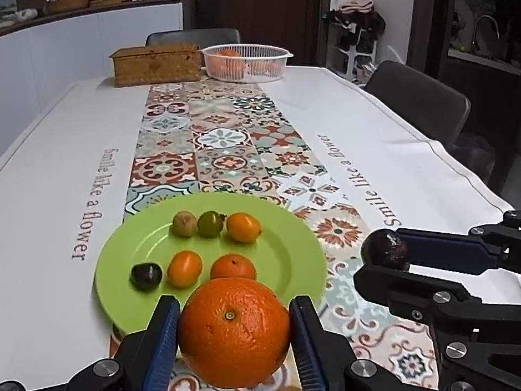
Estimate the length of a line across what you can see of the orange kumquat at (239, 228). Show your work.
True span ≈ 3.7 cm
Edge pixels: (226, 228), (261, 228)
Span in the image = 261 − 226 = 35 px
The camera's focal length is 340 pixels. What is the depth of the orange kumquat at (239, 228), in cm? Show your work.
Depth = focal length × true span / span in the image = 340 × 3.7 / 35 = 35.9 cm
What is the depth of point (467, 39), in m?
1.982
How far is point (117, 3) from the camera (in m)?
1.538
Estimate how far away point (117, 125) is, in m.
0.652
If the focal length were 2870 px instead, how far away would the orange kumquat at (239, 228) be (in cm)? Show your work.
Depth = focal length × true span / span in the image = 2870 × 3.7 / 35 = 303.4 cm
